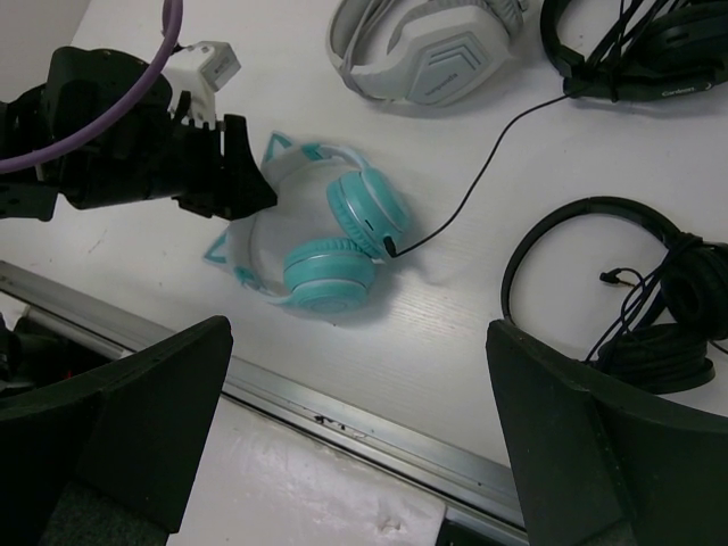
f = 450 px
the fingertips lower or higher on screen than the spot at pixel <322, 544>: higher
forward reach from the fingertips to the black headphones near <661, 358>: 2.5 in
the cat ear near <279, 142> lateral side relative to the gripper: left
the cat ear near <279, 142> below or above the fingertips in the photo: above
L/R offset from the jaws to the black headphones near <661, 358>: right: 7.7 in
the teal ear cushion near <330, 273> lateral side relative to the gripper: left
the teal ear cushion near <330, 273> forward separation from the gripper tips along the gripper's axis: 6.4 in
